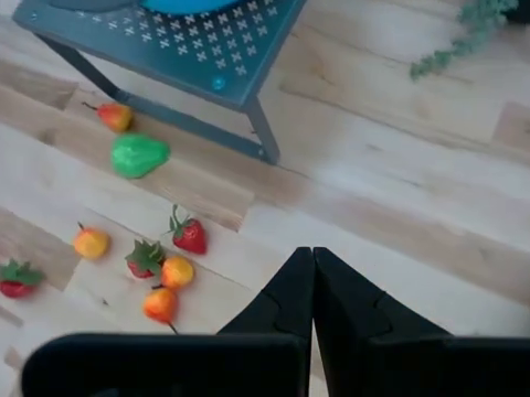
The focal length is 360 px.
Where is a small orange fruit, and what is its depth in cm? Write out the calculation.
Pixel: (91, 243)
Endpoints: (86, 258), (95, 229)
Size in the image = √((95 - 86)² + (258 - 229)²) = 30 px
True size ≈ 3.0 cm
Depth = focal length × true size / size in the image = 360 × 3.0 / 30 = 36.0 cm
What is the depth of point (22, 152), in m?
0.423
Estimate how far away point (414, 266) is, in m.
0.324
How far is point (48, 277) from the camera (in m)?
0.382
